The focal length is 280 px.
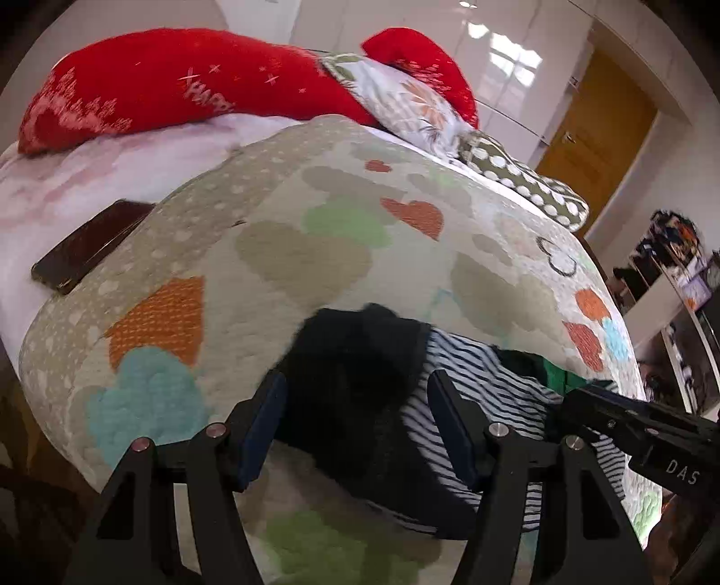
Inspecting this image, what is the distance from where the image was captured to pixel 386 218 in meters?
0.323

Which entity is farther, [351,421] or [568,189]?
[568,189]

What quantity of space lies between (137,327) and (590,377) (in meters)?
0.457

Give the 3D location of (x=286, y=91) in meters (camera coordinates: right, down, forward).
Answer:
(-0.155, -0.460, 0.461)

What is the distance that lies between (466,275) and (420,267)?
0.197 feet

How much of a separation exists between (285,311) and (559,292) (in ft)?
1.285

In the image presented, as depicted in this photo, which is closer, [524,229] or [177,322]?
[177,322]

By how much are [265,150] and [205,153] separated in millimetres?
105

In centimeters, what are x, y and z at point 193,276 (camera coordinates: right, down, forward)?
(-13.1, -2.1, 19.3)

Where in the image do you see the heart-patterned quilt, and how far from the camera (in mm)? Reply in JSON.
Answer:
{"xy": [315, 252], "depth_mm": 248}

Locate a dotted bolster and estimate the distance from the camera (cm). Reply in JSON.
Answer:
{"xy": [518, 180], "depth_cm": 58.6}

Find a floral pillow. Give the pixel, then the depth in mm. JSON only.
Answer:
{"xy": [401, 104], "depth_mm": 529}

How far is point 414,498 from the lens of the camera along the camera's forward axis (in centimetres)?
11.7

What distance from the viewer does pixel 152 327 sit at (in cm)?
14.9

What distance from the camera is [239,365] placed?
16.1 cm

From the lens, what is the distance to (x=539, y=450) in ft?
0.204

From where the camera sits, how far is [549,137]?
5.874 feet

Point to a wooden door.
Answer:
(599,144)

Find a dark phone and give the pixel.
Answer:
[86,252]

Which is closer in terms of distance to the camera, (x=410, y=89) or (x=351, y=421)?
(x=351, y=421)

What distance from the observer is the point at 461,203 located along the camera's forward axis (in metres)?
0.419

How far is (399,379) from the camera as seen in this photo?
0.151m
